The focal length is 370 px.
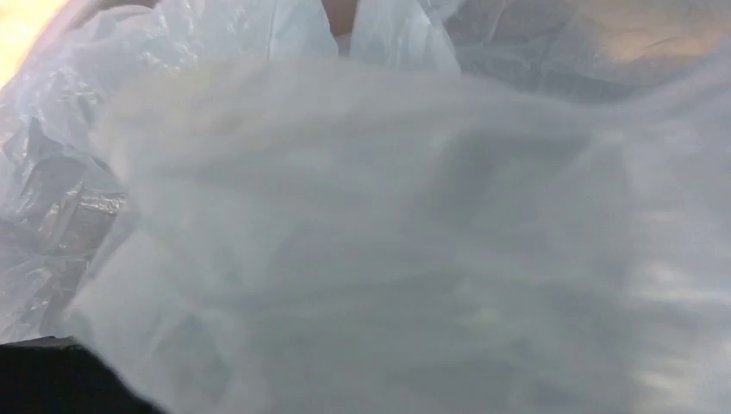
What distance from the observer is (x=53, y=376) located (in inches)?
2.04

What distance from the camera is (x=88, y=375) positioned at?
0.057 m

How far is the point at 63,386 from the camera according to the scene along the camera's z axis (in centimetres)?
5.4
